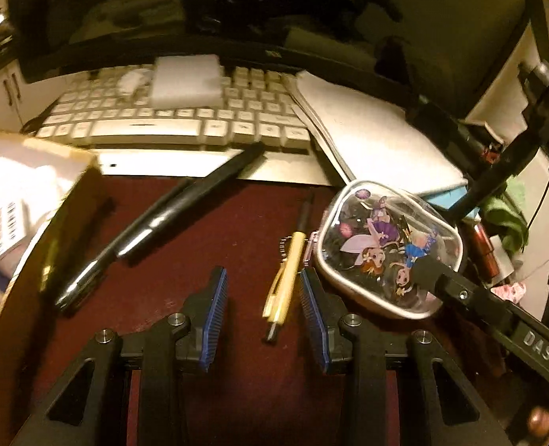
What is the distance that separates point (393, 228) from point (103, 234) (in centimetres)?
19.4

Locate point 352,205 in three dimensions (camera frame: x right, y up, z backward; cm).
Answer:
(4.8, 1.1, -14.5)

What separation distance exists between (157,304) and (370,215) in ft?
0.459

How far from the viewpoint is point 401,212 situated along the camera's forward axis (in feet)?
0.467

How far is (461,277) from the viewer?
4.33 inches

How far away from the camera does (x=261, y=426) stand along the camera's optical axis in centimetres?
9.9

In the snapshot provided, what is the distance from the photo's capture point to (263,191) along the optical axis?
19.7 cm

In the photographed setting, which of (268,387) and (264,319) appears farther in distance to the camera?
(264,319)

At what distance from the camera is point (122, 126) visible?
0.172 m

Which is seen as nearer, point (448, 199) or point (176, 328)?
point (176, 328)

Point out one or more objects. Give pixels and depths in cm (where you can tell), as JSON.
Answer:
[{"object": "notebook", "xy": [376, 135], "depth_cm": 21.9}, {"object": "gold-edged open box", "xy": [19, 211]}, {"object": "yellow pen", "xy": [285, 278], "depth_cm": 15.0}, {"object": "white keyboard", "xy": [170, 116], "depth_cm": 19.0}]

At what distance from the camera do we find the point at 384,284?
0.440ft

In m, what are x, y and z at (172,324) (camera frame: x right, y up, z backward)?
(-0.034, -0.035, -0.072)

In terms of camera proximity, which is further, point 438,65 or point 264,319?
point 438,65

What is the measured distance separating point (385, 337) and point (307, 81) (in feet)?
0.812

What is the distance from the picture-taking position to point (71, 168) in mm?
127

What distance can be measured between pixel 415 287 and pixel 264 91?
0.229 metres

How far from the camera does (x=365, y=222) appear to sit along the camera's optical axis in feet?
0.466
